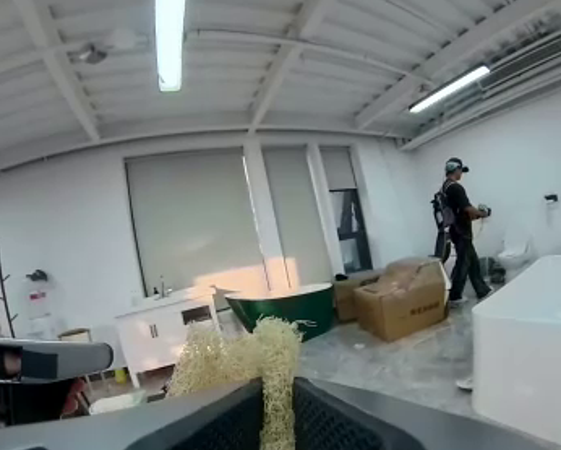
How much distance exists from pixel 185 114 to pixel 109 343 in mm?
2861

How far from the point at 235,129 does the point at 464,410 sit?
11.478 feet

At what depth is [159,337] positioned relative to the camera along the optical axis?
6.740 ft

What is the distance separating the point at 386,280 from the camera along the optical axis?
237.6cm

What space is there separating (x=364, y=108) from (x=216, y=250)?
300.5cm

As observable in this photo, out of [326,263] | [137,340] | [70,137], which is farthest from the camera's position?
[326,263]

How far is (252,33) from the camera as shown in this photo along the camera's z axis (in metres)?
1.699

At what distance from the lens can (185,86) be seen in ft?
7.899

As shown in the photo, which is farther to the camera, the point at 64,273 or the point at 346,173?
the point at 346,173

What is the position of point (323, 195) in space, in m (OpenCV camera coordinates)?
(0.633, -0.438, 3.625)

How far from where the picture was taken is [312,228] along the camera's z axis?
3.583m

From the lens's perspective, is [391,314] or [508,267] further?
[508,267]

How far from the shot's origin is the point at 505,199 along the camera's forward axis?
294.7 centimetres

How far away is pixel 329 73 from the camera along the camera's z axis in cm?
269.2

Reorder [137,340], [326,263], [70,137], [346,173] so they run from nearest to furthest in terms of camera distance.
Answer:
[137,340]
[70,137]
[326,263]
[346,173]

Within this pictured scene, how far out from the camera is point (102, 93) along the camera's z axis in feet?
6.690

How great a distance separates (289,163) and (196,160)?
1.332 meters

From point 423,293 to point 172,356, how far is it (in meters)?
2.493

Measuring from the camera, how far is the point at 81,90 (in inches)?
71.82

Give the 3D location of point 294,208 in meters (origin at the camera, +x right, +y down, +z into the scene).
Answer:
(0.197, -0.236, 3.539)

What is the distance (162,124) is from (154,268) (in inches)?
68.31

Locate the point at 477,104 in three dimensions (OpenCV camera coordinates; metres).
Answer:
(2.868, -1.861, 2.939)
